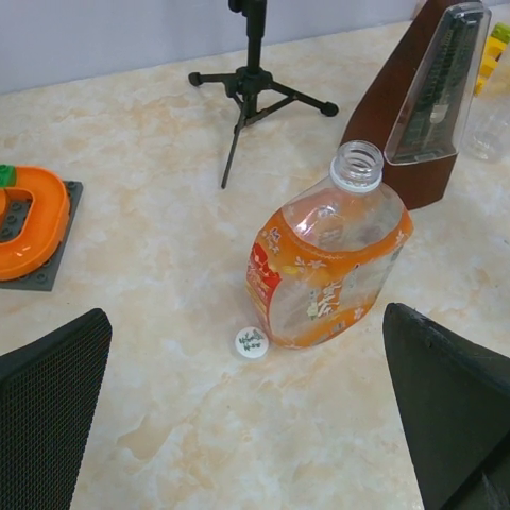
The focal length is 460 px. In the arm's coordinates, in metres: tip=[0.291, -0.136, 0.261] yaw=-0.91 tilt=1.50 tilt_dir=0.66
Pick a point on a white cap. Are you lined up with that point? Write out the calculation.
White cap: pixel (250, 342)
Where the gripper would land if lowered vertically: (234, 471)
Error right in the image ≈ 0.012 m
Error up in the image ≈ 0.101 m
Image right, in the arm's axes = (cos(yaw), sin(yaw)) = (cos(-0.91), sin(-0.91)) = (0.614, -0.790)
Image up, in the arm's axes = (-sin(yaw), cos(yaw)) = (0.790, 0.614)
Move = error right × image right + error up × image up = 0.012 × (0.614, -0.790) + 0.101 × (0.790, 0.614) = (0.087, 0.053) m
Target = tip + move = (0.291, -0.136) + (0.087, 0.053) = (0.378, -0.083) m
Length of the move = √(0.087² + 0.053²) = 0.102 m
Lined up (within 0.02 m)? 0.102 ≥ 0.02, so no
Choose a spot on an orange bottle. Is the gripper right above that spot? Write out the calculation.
Orange bottle: pixel (326, 266)
Where the gripper would land if lowered vertically: (234, 471)
Error right in the image ≈ 0.054 m
Error up in the image ≈ 0.094 m
Image right, in the arm's axes = (cos(yaw), sin(yaw)) = (cos(-0.91), sin(-0.91)) = (0.614, -0.790)
Image up, in the arm's axes = (-sin(yaw), cos(yaw)) = (0.790, 0.614)
Move = error right × image right + error up × image up = 0.054 × (0.614, -0.790) + 0.094 × (0.790, 0.614) = (0.107, 0.015) m
Target = tip + move = (0.291, -0.136) + (0.107, 0.015) = (0.398, -0.121) m
Length of the move = √(0.107² + 0.015²) = 0.108 m
Lined up (within 0.02 m)? 0.108 ≥ 0.02, so no
